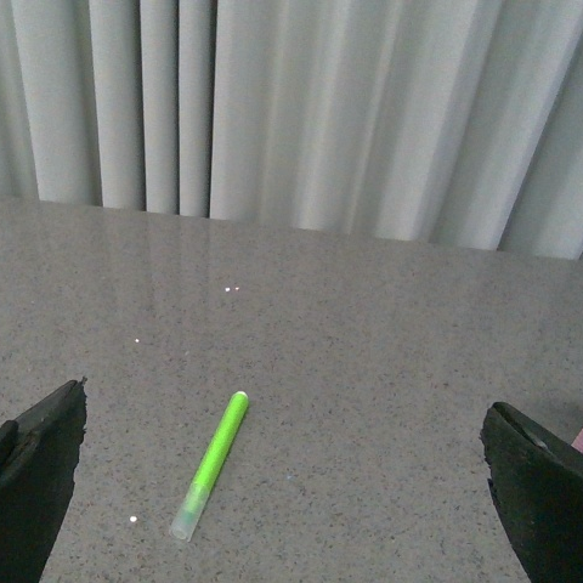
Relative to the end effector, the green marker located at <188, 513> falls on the left.
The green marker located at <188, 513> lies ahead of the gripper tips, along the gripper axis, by 5.2 inches.
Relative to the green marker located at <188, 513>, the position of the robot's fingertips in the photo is higher.
